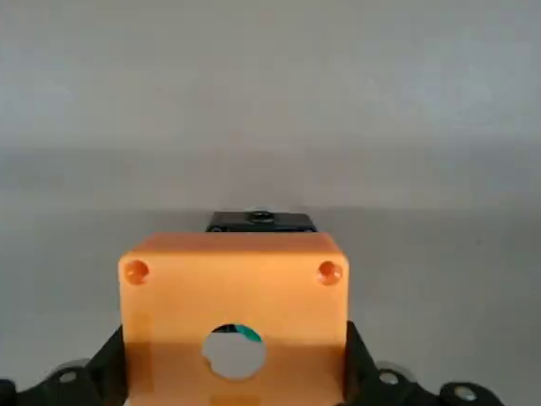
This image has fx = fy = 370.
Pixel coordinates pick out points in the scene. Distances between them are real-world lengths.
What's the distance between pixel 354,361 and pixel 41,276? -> approximately 9.7 inches
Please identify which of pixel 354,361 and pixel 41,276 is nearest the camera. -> pixel 354,361
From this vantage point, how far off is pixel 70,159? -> approximately 9.7 inches
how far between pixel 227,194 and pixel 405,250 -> approximately 5.3 inches
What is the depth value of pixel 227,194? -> approximately 10.0 inches
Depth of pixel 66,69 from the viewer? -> approximately 9.2 inches
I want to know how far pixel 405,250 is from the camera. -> approximately 10.6 inches
